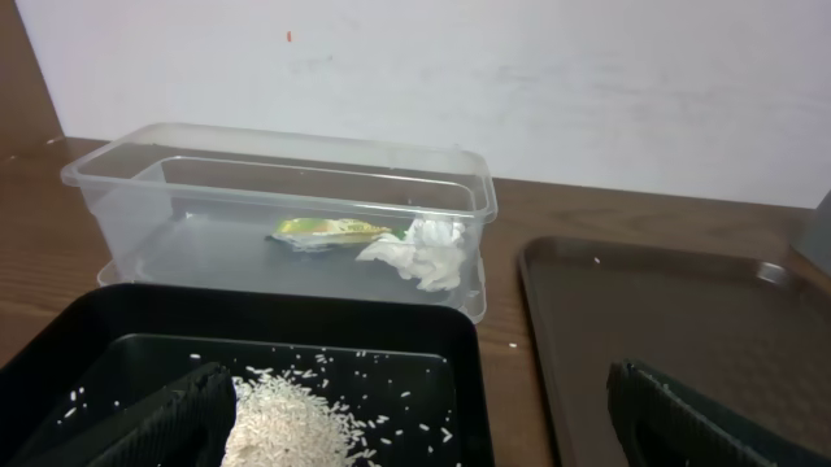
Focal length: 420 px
> how far in front of the tool tip is the black tray located at (113, 348), along the approach
(Unit: millimetres)
160 mm
> Report the distance the brown serving tray located at (719, 318) lies ahead of the fingertips along the gripper's heading. (Unit: millimetres)
240 mm
> how much left or right till im lined up with the brown serving tray located at (719, 318)
(Unit: millimetres)
right: 276 mm
> gripper has to go left to reach the black tray located at (113, 348)? Reply YES or NO.
YES
